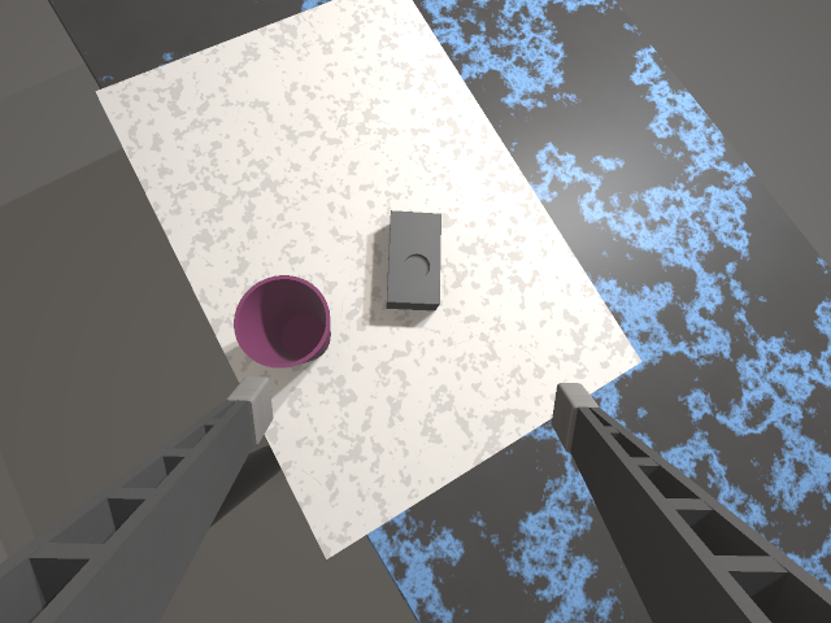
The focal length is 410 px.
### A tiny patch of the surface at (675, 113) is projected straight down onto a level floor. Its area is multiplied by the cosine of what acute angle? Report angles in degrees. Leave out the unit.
0

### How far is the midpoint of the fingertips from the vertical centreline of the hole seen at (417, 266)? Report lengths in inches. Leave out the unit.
4.6

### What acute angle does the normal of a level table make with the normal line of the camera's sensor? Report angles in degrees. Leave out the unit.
12

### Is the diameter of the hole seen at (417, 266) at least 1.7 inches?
no

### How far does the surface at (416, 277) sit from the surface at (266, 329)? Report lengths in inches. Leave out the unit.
5.5

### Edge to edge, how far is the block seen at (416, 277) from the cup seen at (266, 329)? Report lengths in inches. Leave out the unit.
2.1

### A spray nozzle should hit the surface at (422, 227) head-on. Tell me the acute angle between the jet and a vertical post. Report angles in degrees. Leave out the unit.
0

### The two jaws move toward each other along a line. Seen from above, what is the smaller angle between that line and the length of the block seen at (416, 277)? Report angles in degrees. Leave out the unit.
89

